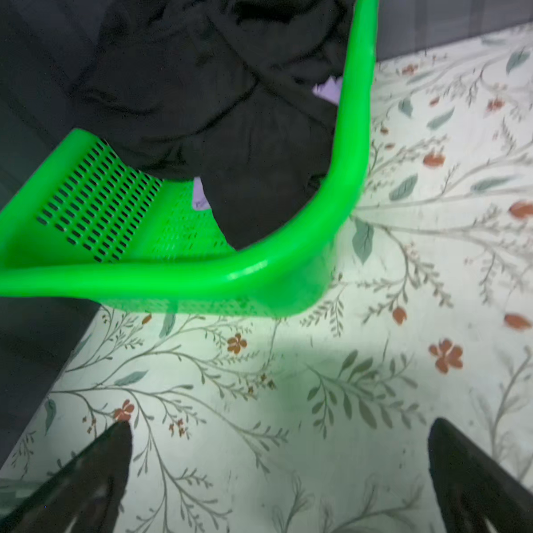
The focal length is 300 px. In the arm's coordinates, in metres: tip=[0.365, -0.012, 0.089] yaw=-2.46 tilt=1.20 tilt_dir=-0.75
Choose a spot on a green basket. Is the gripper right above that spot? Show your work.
Green basket: pixel (98, 232)
Where the gripper would land: (325, 475)
Gap right in the picture ≈ -0.175 m
Gap up in the picture ≈ 0.176 m
Picture right, in the arm's axes = (cos(yaw), sin(yaw)) = (cos(-2.46), sin(-2.46)) = (-0.777, -0.630)
Picture up, in the arm's axes = (-sin(yaw), cos(yaw)) = (0.630, -0.777)
Move = gap right × picture right + gap up × picture up = -0.175 × (-0.777, -0.630) + 0.176 × (0.630, -0.777) = (0.247, -0.027) m
New position = tip + move = (0.365, -0.012) + (0.247, -0.027) = (0.612, -0.039) m
Length of the move = √(0.247² + (-0.027)²) = 0.248 m
Lined up (within 0.02 m)? 0.248 ≥ 0.02, so no
